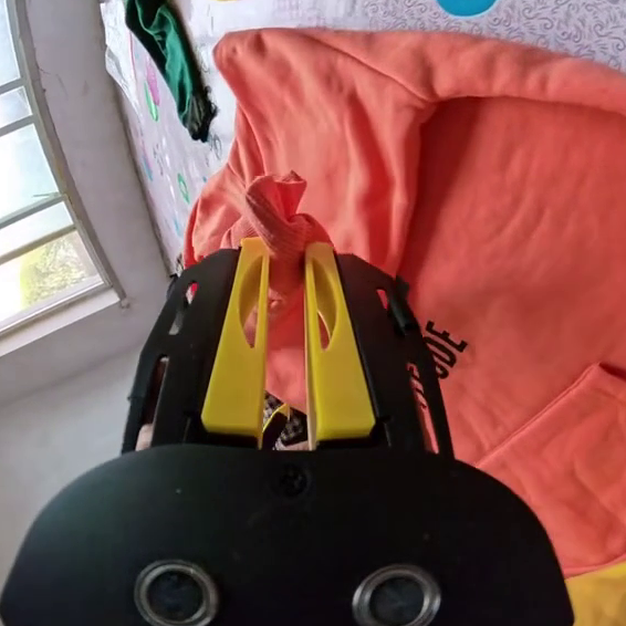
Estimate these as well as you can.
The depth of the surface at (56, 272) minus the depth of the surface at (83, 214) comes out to 21.2 cm.
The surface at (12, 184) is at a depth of 112.5 cm.
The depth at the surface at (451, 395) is 25.7 cm.
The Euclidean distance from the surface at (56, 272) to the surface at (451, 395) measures 227.9 cm.
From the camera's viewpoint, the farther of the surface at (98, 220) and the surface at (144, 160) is the surface at (98, 220).
